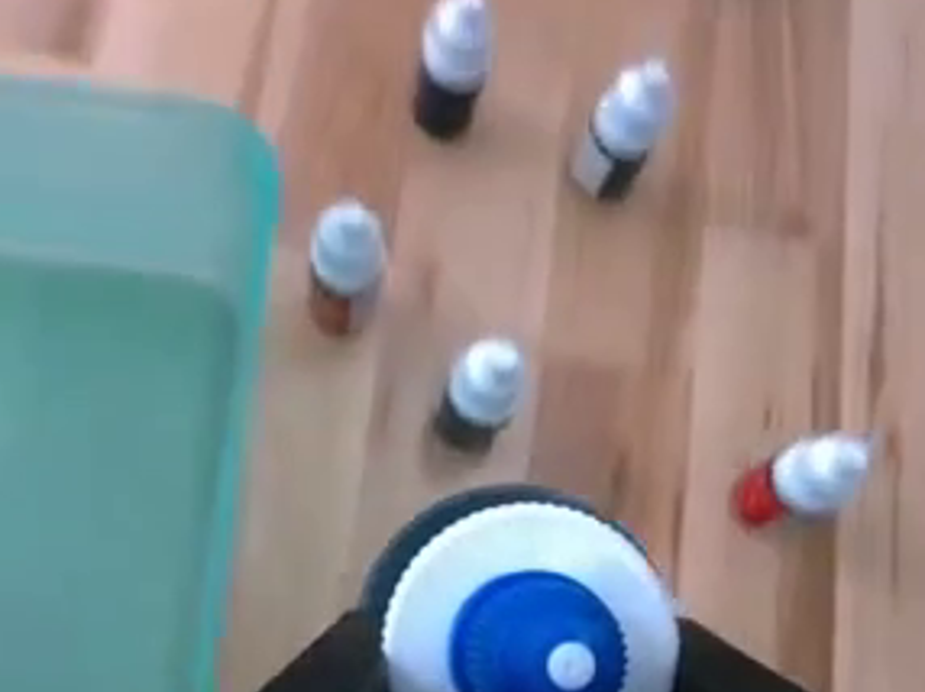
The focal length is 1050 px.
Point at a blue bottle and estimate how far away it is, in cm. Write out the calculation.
Pixel: (519, 651)
Edge pixels: (386, 676), (673, 611)
Apparent size = √((673 − 386)² + (676 − 611)²) = 294 px
Real size ≈ 2.6 cm
Distance from the camera = focal length × real size ÷ apparent size = 1050 × 2.6 ÷ 294 = 9.3 cm
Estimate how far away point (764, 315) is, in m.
0.304
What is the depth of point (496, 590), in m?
0.091
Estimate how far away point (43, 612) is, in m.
0.257
